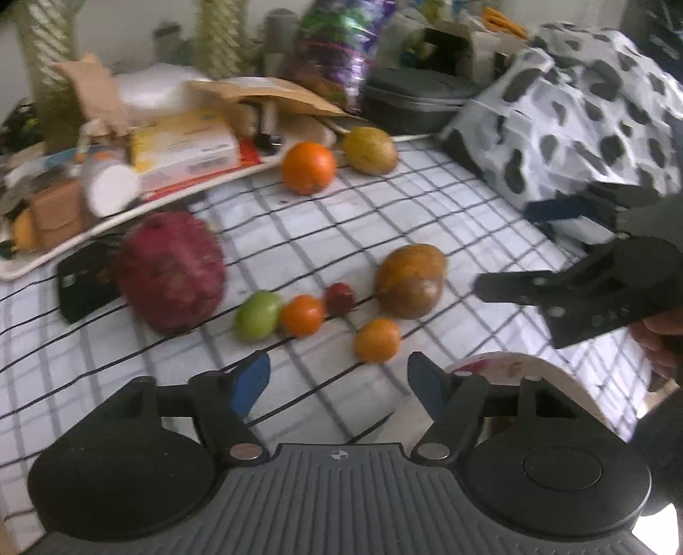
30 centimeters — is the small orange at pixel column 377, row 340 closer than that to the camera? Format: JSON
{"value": true}
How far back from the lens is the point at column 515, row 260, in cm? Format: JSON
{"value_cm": 28.9}
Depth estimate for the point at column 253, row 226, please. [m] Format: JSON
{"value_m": 0.269}
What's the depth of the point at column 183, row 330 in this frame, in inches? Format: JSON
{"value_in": 7.2}
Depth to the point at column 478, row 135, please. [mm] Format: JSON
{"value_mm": 355}
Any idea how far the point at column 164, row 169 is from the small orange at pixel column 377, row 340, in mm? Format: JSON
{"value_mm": 255}
